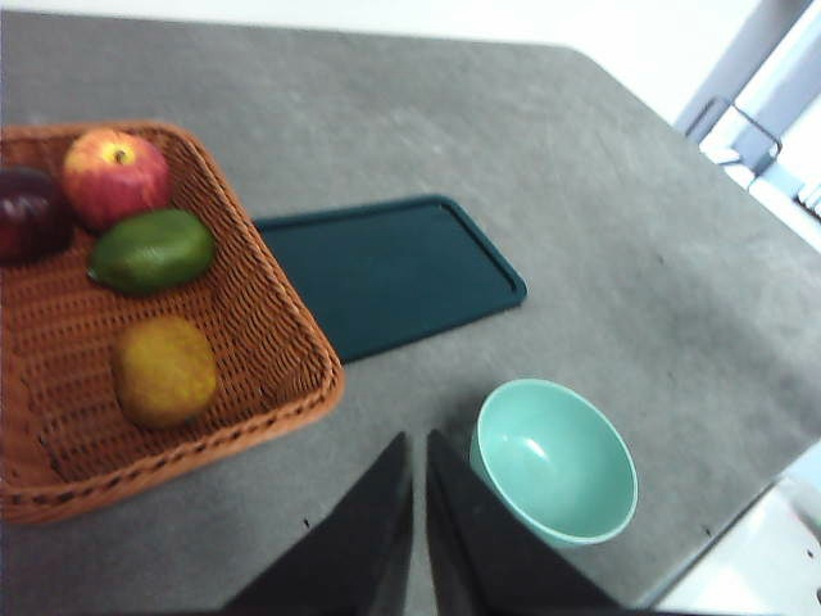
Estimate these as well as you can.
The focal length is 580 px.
I'm curious how wide the green fruit @ [154, 250] is. Reply in plain English.
The green fruit @ [154, 250]: about 2.1 inches.

Say the depth of the red apple. Reply in plain English.
I'd say 15.7 inches.

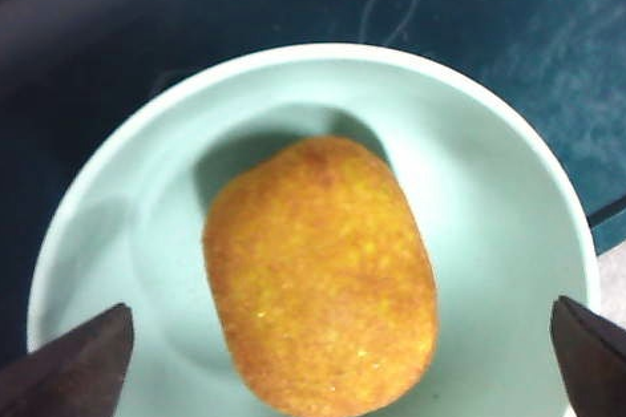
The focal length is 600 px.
I'm curious how wide the golden oval fruit is. Reply in plain English.
The golden oval fruit: about 2.1 inches.

Say the depth of the golden oval fruit. Reply in plain English.
I'd say 5.6 inches.

